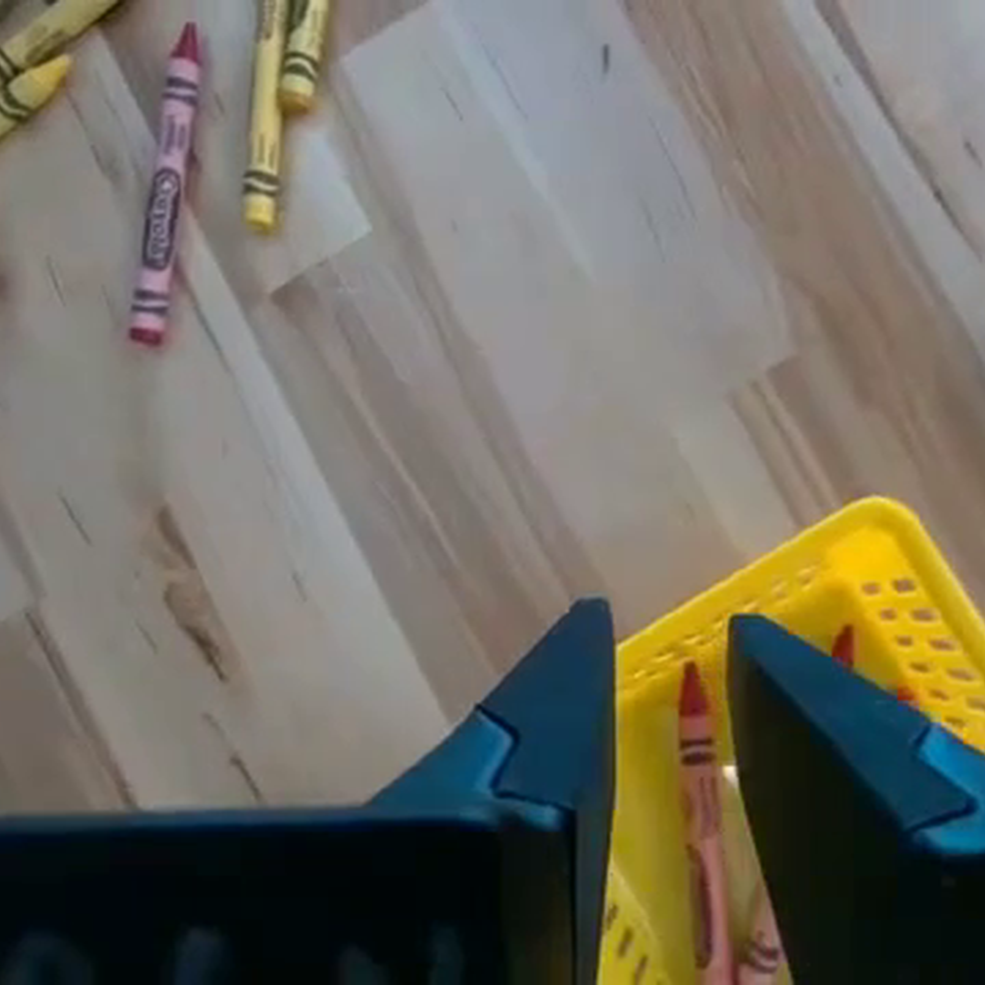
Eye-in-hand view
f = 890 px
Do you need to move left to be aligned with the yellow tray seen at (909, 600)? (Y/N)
N
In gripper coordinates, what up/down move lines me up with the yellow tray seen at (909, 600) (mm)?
down 30 mm
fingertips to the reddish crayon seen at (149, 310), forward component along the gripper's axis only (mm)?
approx. 152 mm
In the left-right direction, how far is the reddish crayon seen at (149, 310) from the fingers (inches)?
left 5.4 in
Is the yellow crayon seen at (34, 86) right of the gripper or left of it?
left
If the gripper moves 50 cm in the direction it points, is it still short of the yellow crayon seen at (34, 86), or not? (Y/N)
N
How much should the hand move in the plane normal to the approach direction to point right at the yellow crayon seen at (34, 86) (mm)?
left 177 mm and up 76 mm
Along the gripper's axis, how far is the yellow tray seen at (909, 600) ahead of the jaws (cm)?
approx. 6.9 cm
